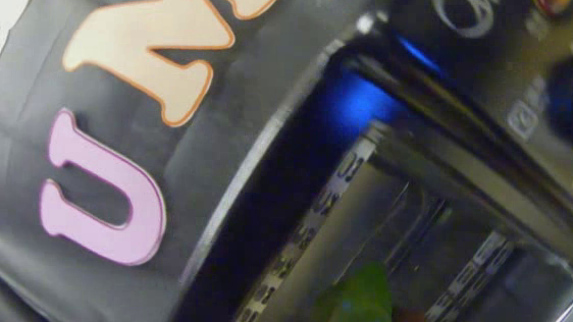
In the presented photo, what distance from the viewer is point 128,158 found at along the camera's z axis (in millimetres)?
539

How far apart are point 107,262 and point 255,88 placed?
47.6 cm

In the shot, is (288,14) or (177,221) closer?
(288,14)

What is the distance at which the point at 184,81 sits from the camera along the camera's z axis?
51.0cm

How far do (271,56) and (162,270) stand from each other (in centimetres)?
47.2

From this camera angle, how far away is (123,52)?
49.1 cm

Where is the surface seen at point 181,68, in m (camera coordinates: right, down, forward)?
(-0.175, -0.169, 0.505)

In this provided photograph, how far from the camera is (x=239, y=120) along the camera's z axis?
0.527 metres

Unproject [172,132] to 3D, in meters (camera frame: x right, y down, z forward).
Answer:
(-0.190, -0.055, 0.530)

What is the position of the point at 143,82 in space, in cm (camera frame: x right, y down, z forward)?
(-24.4, -15.1, 50.6)

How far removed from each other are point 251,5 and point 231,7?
1.22 inches

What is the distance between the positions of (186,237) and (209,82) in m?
0.303

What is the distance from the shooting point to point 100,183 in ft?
1.806

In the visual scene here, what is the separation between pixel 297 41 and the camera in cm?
49.8

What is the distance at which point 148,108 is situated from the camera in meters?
0.519

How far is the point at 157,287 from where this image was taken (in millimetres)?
587

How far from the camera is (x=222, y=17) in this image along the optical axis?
0.487 m

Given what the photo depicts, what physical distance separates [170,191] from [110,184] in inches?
4.94

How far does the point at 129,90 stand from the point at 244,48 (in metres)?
0.204
